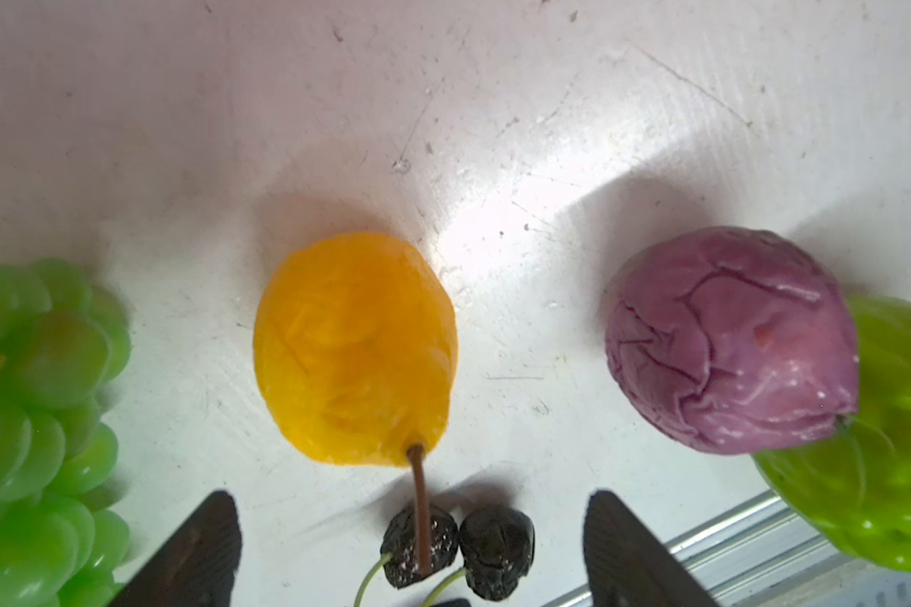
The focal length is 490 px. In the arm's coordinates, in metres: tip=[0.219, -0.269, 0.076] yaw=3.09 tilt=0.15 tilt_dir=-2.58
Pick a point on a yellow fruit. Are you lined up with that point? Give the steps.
Yellow fruit: at (355, 325)
Where the gripper would land: (377, 328)
Gap right in the image ≈ -0.008 m
Gap up in the image ≈ 0.027 m
Image right, in the arm's axes = (cos(yaw), sin(yaw)) = (cos(3.09), sin(3.09)) = (-0.999, 0.052)
Image up, in the arm's axes = (-sin(yaw), cos(yaw)) = (-0.052, -0.999)
Move = gap right * image right + gap up * image up = -0.008 * (-0.999, 0.052) + 0.027 * (-0.052, -0.999) = (0.007, -0.027) m
New position = tip + move = (0.219, -0.269) + (0.007, -0.027) = (0.226, -0.296) m
Length of the move = sqrt(0.007^2 + (-0.027)^2) = 0.028 m
Lined up (within 0.02 m)? 0.028 >= 0.02, so no
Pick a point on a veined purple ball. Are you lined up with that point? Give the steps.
Veined purple ball: at (732, 331)
Where the gripper would land: (377, 328)
Gap right in the image ≈ 0.082 m
Gap up in the image ≈ 0.020 m
Image right, in the arm's axes = (cos(yaw), sin(yaw)) = (cos(3.09), sin(3.09)) = (-0.999, 0.052)
Image up, in the arm's axes = (-sin(yaw), cos(yaw)) = (-0.052, -0.999)
Move = gap right * image right + gap up * image up = 0.082 * (-0.999, 0.052) + 0.020 * (-0.052, -0.999) = (-0.083, -0.016) m
New position = tip + move = (0.219, -0.269) + (-0.083, -0.016) = (0.136, -0.285) m
Length of the move = sqrt((-0.083)^2 + (-0.016)^2) = 0.085 m
Lined up (within 0.02 m)? 0.085 >= 0.02, so no
